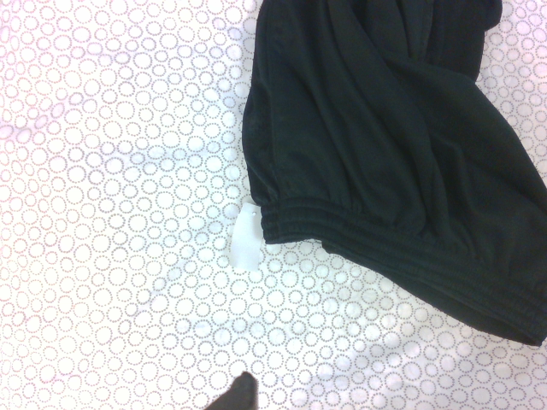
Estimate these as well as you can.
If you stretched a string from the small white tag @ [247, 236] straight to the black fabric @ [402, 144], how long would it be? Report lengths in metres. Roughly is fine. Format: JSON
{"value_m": 0.16}
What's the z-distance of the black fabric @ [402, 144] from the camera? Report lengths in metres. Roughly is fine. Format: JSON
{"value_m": 0.43}
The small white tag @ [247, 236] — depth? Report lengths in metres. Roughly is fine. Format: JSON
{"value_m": 0.48}
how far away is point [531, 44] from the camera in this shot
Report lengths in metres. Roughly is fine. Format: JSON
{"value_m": 0.50}
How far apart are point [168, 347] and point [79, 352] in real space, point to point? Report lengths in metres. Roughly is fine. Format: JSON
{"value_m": 0.08}
